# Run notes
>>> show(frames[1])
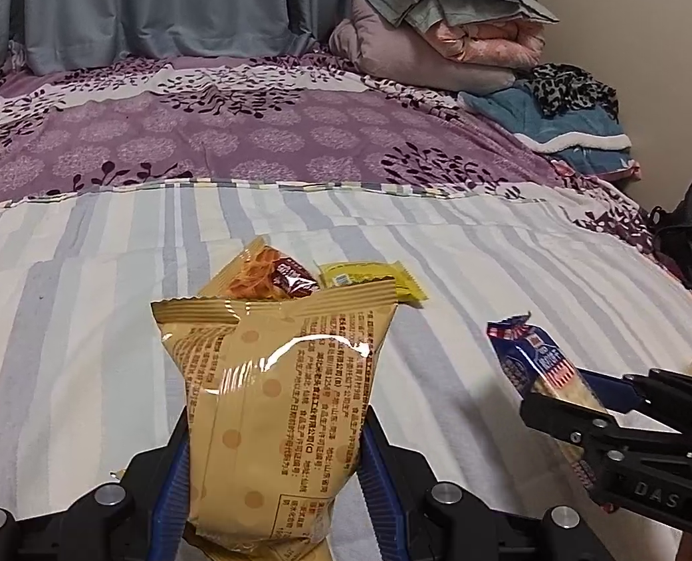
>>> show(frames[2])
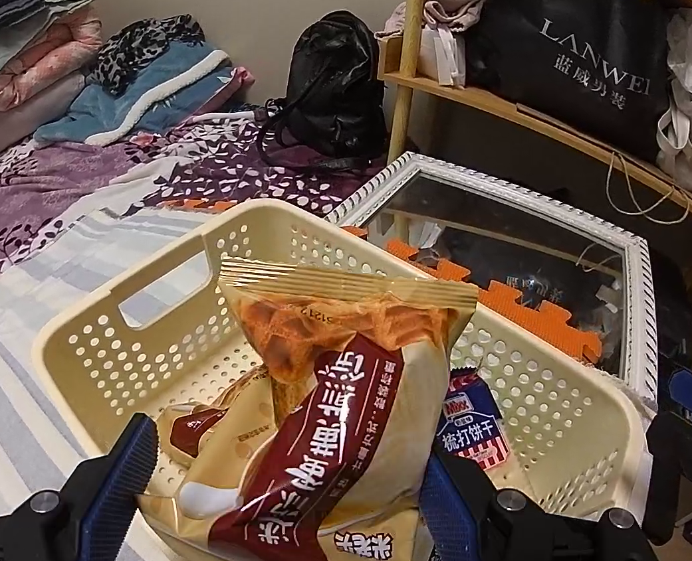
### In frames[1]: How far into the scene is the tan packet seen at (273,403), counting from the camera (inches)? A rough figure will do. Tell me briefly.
The camera is 4 inches from the tan packet seen at (273,403).

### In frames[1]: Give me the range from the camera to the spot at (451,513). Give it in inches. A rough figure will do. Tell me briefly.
The camera is 3 inches from the spot at (451,513).

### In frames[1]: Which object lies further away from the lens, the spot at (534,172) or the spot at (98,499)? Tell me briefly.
The spot at (534,172) is more distant.

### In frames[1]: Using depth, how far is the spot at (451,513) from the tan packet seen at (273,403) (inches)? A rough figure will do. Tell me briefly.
It's about 2 inches.

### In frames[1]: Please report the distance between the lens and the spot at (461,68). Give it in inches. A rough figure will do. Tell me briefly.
I'd estimate 46 inches.

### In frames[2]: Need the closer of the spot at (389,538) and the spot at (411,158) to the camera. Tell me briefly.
The spot at (389,538) is closest.

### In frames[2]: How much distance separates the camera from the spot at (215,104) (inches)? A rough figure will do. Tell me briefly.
The spot at (215,104) sits about 40 inches away.

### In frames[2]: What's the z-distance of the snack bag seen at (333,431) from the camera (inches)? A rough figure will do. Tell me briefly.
Looks like 3 inches.

